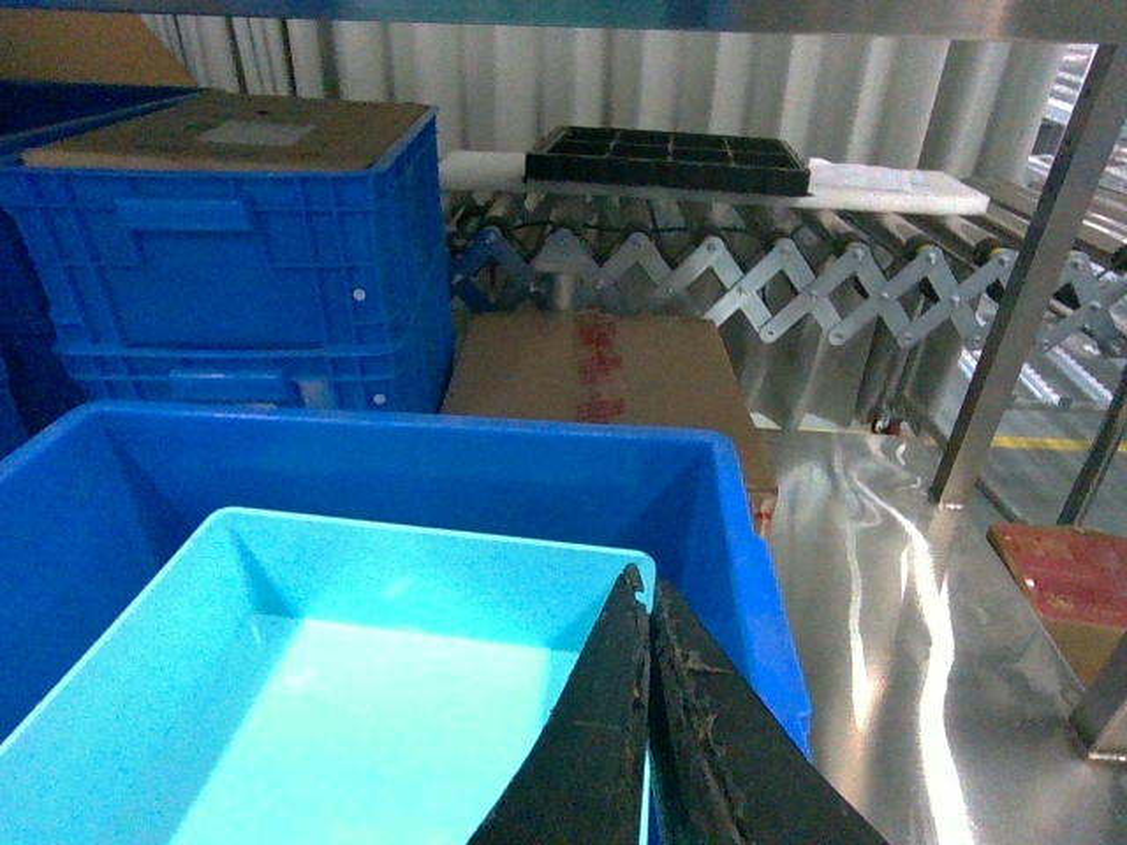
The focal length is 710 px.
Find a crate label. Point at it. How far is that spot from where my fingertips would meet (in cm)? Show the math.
Where the fingertips would meet: pixel (634, 597), depth ~ 10.1 cm
Crate label: pixel (275, 136), depth ~ 73.2 cm
Forward = object depth - fingertip depth = 73.2 - 10.1 = 63.1 cm
Right of the fingertips ~ -31.7 cm
Down from the fingertips ~ -33.7 cm
Straight-line distance = sqrt(forward**2 + right**2 + down**2) = sqrt(63.1**2 + (-31.7)**2 + (-33.7)**2) = 78.2 cm
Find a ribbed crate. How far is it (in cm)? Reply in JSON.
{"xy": [154, 259], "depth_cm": 60.9}
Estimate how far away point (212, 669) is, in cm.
49.6
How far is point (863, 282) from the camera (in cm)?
108.4
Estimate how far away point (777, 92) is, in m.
1.530
